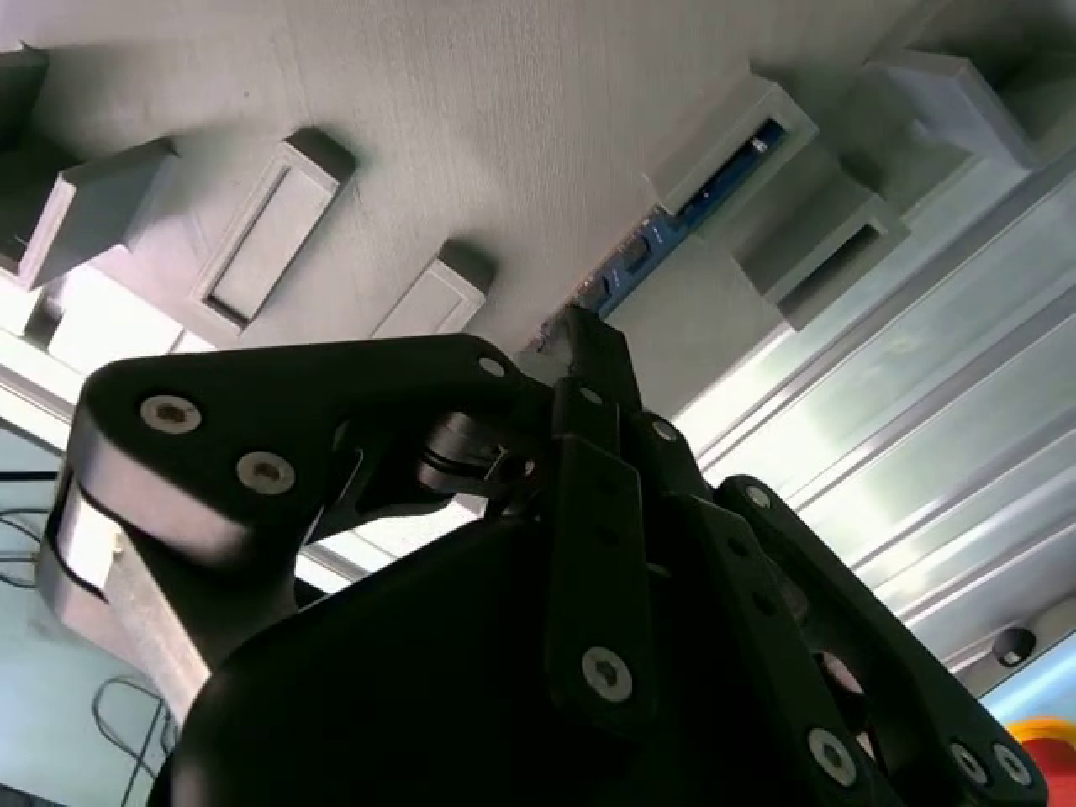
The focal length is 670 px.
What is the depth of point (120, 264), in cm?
19.4
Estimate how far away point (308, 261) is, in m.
0.191
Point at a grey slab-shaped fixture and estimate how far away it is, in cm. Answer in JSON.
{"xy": [308, 168], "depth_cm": 16.6}
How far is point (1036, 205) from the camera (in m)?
0.183
